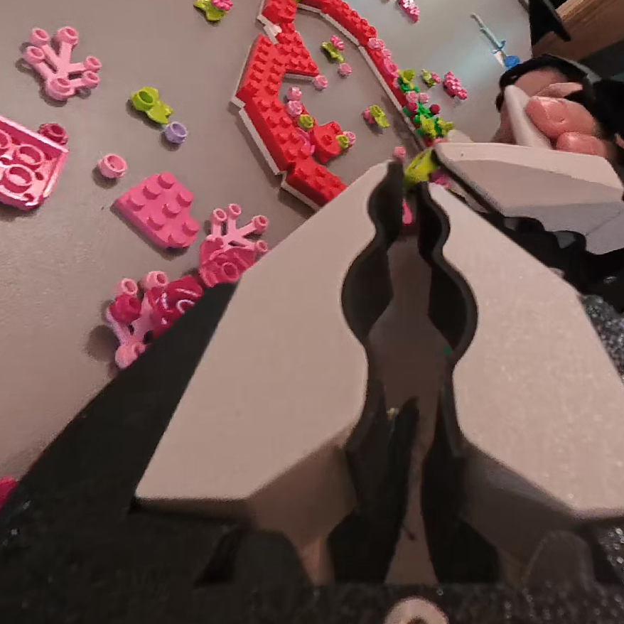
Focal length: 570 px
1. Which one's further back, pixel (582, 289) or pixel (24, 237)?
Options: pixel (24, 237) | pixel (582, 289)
pixel (582, 289)
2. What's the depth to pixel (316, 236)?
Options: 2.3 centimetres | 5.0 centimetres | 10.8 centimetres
10.8 centimetres
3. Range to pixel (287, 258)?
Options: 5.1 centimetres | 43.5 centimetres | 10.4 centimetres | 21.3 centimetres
10.4 centimetres
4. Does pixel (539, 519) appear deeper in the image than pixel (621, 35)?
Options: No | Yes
No
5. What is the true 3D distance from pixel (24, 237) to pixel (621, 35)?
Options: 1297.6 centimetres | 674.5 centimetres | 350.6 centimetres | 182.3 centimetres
182.3 centimetres
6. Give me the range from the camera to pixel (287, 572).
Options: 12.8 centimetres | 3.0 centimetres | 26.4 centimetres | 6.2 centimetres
6.2 centimetres
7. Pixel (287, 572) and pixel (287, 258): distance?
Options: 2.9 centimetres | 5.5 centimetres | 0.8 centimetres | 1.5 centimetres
5.5 centimetres
